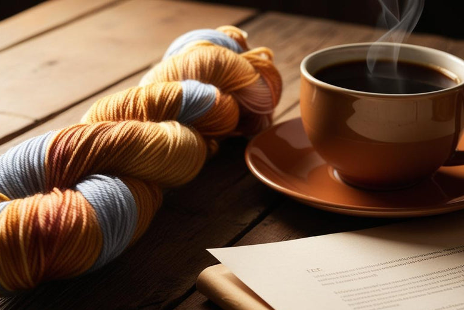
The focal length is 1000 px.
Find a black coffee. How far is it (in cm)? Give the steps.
Position in the image: (385, 77)
Opposite edges: (314, 74), (455, 80)
Span in pixels = sqrt((455 - 314)^2 + (80 - 74)^2) = 141 px
Actual span: about 8.2 cm
Depth = focal length * actual span / span in pixels = 1000 * 8.2 / 141 = 58.2 cm
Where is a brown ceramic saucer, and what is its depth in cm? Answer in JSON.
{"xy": [337, 196], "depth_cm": 56.0}
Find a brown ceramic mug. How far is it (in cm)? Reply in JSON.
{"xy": [395, 119], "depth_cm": 53.1}
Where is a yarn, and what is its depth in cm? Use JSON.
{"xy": [110, 168], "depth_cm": 50.1}
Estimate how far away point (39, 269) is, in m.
0.460
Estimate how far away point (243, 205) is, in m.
0.563
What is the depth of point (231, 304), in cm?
47.3
